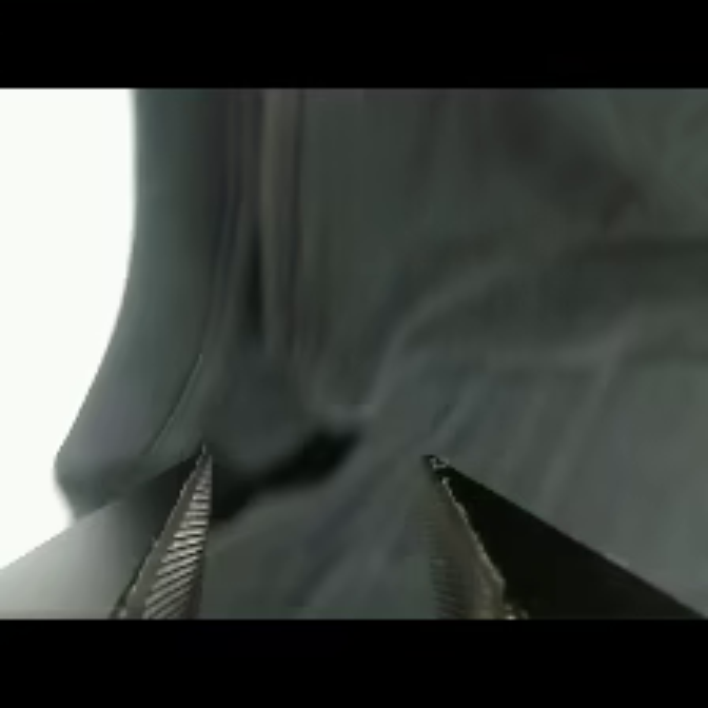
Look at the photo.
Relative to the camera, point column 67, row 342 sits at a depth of 7.0 inches.
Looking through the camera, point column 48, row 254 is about 6.5 inches away.
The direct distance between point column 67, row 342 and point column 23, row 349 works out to 0.4 inches.
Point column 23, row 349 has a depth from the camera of 6.9 inches.
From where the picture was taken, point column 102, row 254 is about 6.7 inches away.
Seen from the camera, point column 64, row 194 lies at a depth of 6.3 inches.
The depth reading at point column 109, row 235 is 6.6 inches.
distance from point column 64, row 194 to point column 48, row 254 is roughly 0.6 inches
